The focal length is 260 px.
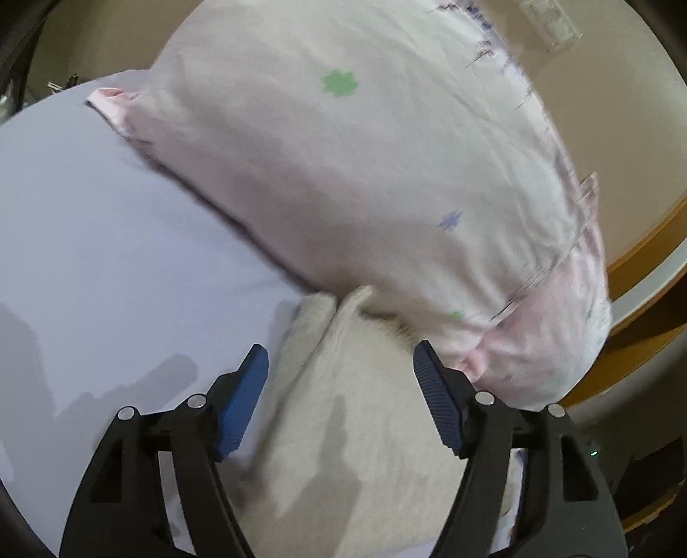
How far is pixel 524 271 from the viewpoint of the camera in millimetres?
290

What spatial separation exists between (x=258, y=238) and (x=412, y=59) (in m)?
0.211

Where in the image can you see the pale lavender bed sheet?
[107,258]

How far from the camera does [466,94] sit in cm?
17.3

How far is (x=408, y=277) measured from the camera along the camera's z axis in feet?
0.847

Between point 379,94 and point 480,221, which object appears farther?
point 480,221

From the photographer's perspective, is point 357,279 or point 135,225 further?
point 357,279

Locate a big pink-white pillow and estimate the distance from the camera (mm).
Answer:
[365, 172], 197 mm

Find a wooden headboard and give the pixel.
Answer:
(644, 258)

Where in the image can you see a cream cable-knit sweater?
(344, 429)

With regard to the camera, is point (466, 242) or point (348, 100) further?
point (466, 242)

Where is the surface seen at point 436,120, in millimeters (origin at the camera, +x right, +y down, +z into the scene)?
(76, -131, 181)

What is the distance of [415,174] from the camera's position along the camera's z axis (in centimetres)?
20.3

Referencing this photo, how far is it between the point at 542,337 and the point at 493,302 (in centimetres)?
18.0

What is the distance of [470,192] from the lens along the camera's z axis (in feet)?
0.714

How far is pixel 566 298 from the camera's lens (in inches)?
13.46

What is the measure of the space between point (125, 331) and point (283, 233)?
15.4cm

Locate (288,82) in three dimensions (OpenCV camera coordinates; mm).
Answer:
(-41, -145, 153)

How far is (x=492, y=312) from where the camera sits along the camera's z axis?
31.3 centimetres

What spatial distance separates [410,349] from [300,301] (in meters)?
0.150

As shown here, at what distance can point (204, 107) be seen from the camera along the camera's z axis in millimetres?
156
